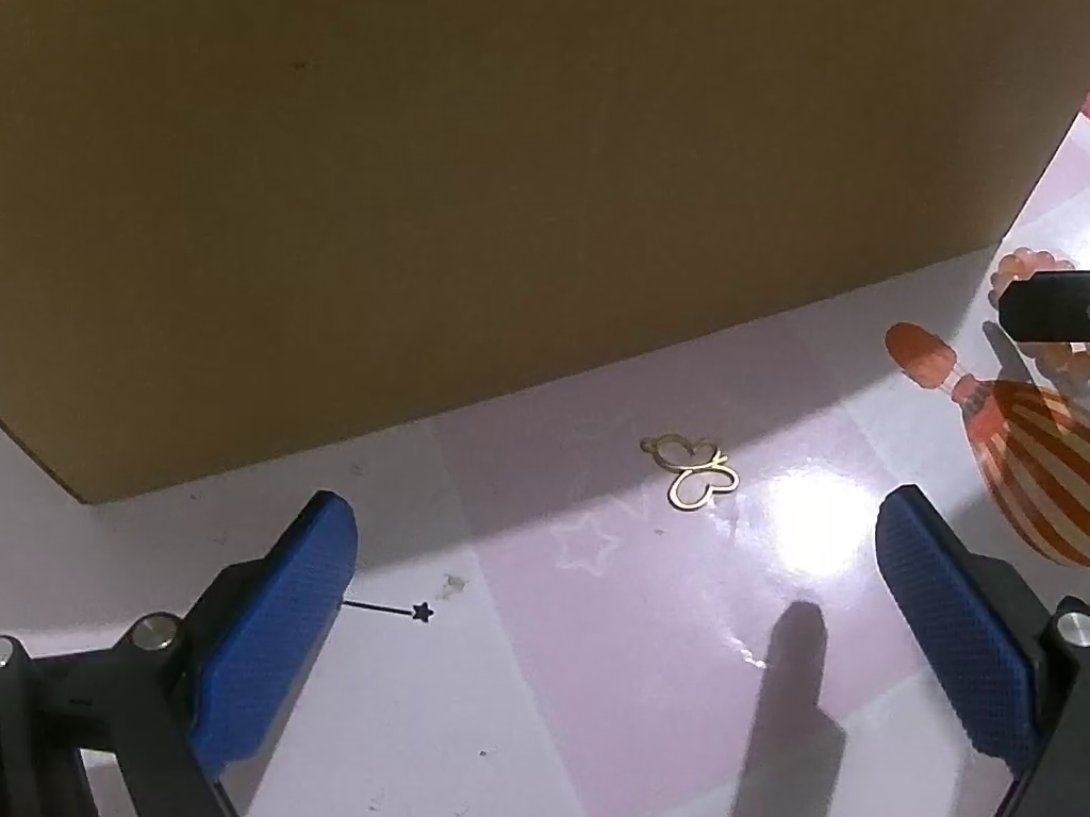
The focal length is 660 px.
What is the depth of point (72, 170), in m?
0.062
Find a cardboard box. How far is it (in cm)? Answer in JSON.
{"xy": [332, 122], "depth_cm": 7.8}
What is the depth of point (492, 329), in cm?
12.9
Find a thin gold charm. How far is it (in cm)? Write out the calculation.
Position in the image: (675, 454)
Edges: (673, 433), (710, 501)
Size in pixels = sqrt((710 - 673)**2 + (501 - 433)**2) = 77 px
Actual size ~ 1.8 cm
Distance = focal length * actual size / size in pixels = 660 * 1.8 / 77 = 15.4 cm
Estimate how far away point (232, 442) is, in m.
0.121
